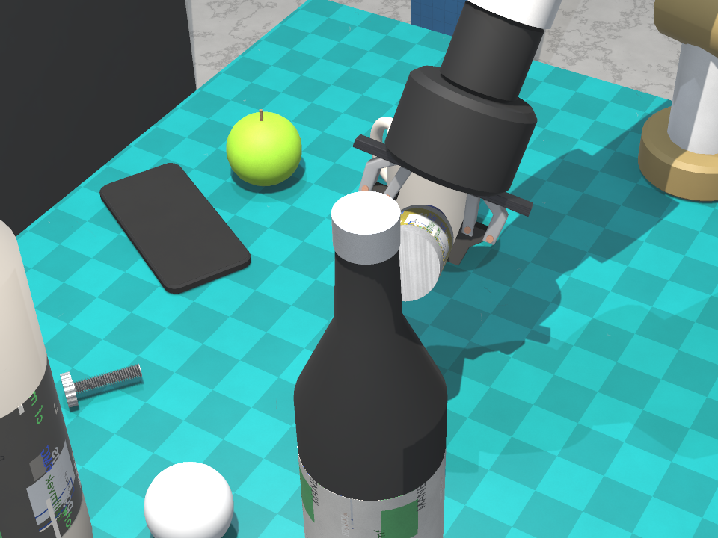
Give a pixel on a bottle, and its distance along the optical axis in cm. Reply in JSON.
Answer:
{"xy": [370, 395], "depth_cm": 59.5}

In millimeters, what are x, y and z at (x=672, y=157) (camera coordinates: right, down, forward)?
(250, -89, 1021)

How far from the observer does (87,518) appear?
78.5 cm

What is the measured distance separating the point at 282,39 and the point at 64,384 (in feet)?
1.607

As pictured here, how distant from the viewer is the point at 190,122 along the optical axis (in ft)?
3.721

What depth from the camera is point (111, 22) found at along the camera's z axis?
2422mm

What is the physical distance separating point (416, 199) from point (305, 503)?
0.345 m

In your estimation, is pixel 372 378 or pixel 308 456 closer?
pixel 372 378

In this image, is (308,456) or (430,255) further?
(430,255)

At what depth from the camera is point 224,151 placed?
1.100 meters

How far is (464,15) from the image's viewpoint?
0.765 meters

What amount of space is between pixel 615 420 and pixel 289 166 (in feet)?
1.122

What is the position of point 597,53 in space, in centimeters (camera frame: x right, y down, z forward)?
(53.4, -48.4, 287.7)

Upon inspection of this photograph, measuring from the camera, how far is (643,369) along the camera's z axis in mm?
896

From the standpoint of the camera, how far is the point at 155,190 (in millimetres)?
1048

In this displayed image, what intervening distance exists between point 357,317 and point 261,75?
64.7 centimetres

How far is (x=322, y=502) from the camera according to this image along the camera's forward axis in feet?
2.114

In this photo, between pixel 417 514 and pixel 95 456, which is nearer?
pixel 417 514
